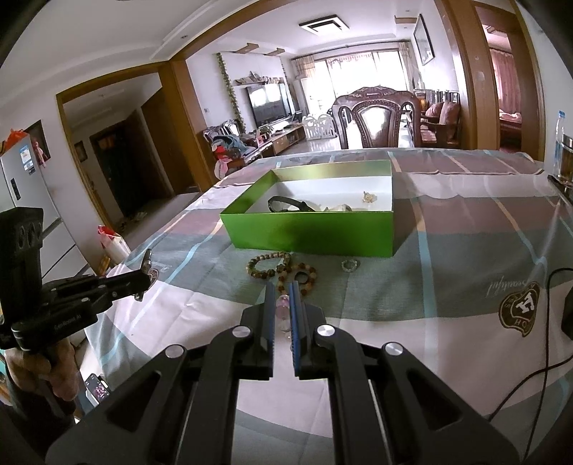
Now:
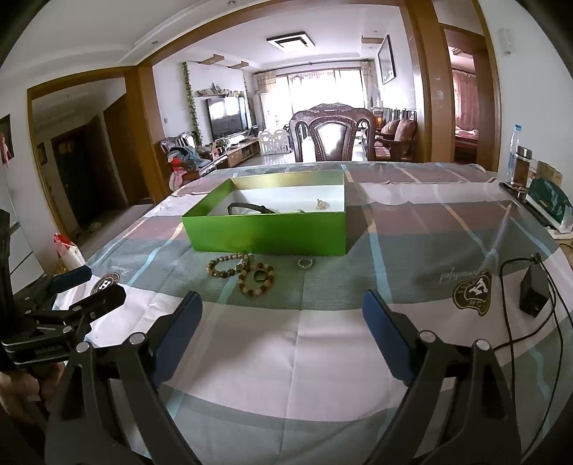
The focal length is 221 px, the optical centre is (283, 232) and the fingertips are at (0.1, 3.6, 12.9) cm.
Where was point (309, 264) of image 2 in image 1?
[353, 266]
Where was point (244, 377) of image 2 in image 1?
[276, 388]
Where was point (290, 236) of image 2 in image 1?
[333, 237]
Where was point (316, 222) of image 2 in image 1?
[361, 221]
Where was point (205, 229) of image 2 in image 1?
[244, 226]
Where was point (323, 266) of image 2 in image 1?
[368, 269]
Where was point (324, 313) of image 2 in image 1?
[366, 323]
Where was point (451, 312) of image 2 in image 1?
[495, 330]
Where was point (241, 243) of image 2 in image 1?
[283, 240]
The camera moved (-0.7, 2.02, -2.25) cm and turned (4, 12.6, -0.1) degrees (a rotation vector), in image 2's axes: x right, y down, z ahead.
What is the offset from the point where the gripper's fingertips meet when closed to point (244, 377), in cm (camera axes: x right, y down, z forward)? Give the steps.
Same point in image 1: (276, 388)
Lens distortion: too large to triangulate
Depth: about 18.3 cm
Right of the camera: about -3.9 cm
Down from the camera: about 14.4 cm
From the fingertips = (right, down, depth) - fingertips = (-3.9, 14.4, 18.3) - (0.1, 3.6, 12.9) = (-4.0, 10.8, 5.4) cm
If I closed now, would that point be between the fingertips? no
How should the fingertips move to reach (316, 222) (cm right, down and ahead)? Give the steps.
Same point in image 1: (361, 221)
Lens distortion: small
Without the rotation = (361, 221) rotated by (-4, -12.6, 0.1) degrees = (309, 237)
Shift in y = 237 - 222 = 15 px
Pixels from centre = 237 - 232 = 5 px
Depth = (focal length * move down - pixels from centre * move ahead) / shift = (221 * 2.02 - 5 * (-2.25)) / 15 = (446.42 - (-11.25)) / 15 = 457.67 / 15 = 30.5 cm
Right of the camera = (x - centre x) * depth / focal length = (316 - 283) * 30.5 / 221 = 4.6 cm
Down from the camera = (y - centre y) * depth / focal length = (222 - 232) * 30.5 / 221 = -1.4 cm
From the fingertips = (right, down, depth) - fingertips = (4.6, -1.4, 30.5) - (0.1, 3.6, 12.9) = (4.5, -5.0, 17.6) cm
If I closed now, would that point be between the fingertips? no
